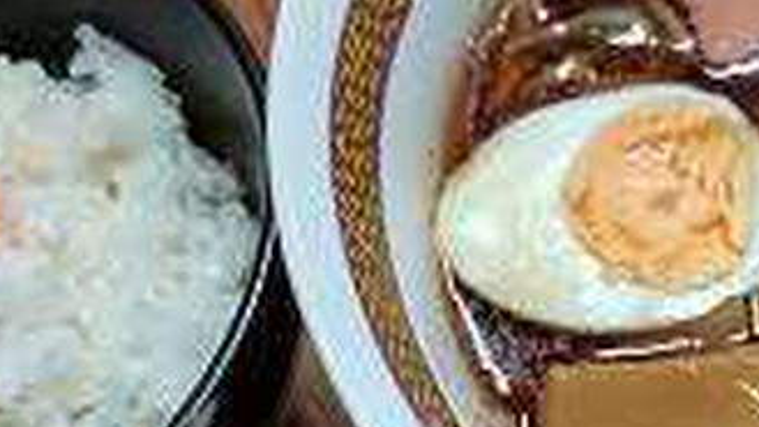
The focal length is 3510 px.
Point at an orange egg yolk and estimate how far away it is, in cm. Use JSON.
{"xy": [663, 197], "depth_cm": 54.6}
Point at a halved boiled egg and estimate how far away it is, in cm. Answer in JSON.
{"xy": [617, 208], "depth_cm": 54.4}
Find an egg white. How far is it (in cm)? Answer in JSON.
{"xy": [543, 241], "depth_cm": 54.1}
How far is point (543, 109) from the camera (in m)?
0.558
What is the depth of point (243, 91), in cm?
53.6
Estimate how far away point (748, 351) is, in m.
0.523
